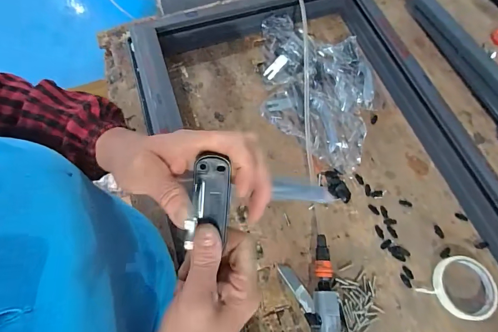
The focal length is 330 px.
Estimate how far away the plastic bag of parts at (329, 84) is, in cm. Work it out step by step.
Opposite edges: (348, 36), (348, 173)
Actual size: about 28.2 cm
Apparent size = 173 - 36 = 137 px
Depth = focal length * actual size / apparent size = 330 * 28.2 / 137 = 67.9 cm
